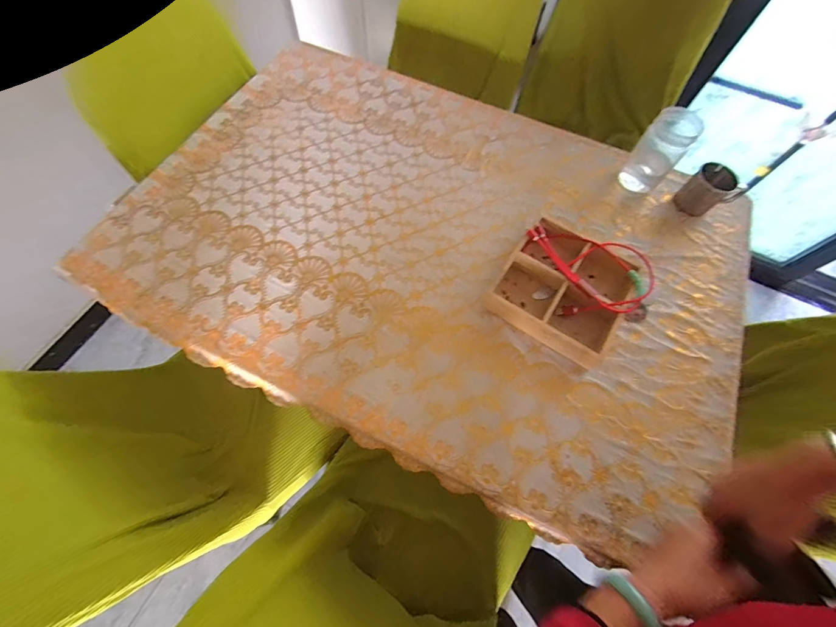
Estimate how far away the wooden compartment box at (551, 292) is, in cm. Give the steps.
Opposite edges: (517, 246), (642, 321)
True span ~ 24.5 cm
Apparent span = sqrt((642 - 517)**2 + (321 - 246)**2) = 146 px
Focal length ~ 360 px
Distance from the camera = focal length * true span / apparent span = 360 * 24.5 / 146 = 60.4 cm
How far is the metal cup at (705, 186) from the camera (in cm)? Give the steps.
Opposite edges: (673, 204), (735, 174)
True span ~ 13.3 cm
Apparent span = sqrt((735 - 673)**2 + (204 - 174)**2) = 69 px
Distance from the camera = focal length * true span / apparent span = 360 * 13.3 / 69 = 69.4 cm
